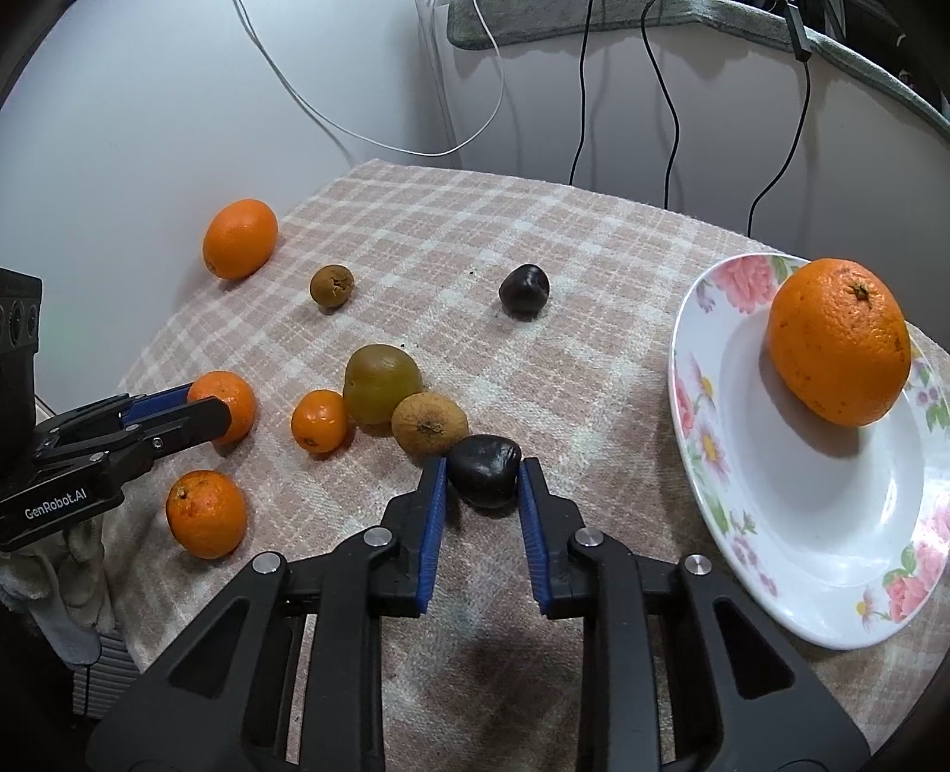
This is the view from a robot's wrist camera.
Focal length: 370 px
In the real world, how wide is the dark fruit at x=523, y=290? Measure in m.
Approximately 0.02 m.
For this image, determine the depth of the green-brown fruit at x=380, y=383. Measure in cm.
Approximately 13 cm.
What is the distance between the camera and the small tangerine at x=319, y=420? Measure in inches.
Approximately 5 in.
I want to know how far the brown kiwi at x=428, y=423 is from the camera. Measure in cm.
Approximately 12 cm.
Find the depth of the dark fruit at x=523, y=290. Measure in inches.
Approximately 6 in.
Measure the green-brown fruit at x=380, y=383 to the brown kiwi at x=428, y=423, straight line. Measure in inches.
Approximately 1 in.
